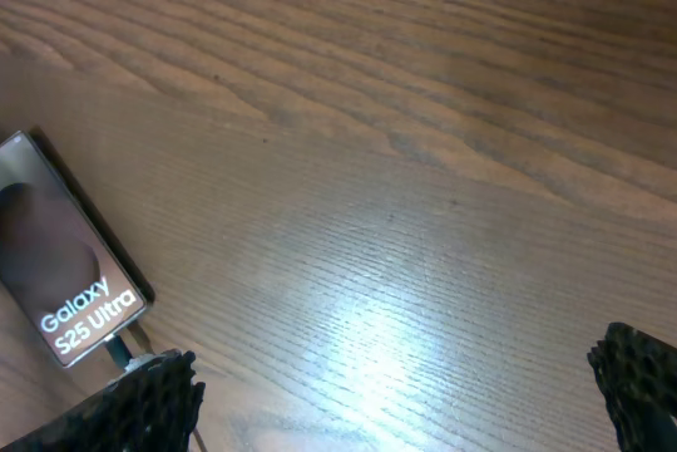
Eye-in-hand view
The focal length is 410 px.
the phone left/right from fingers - Left by 25 centimetres
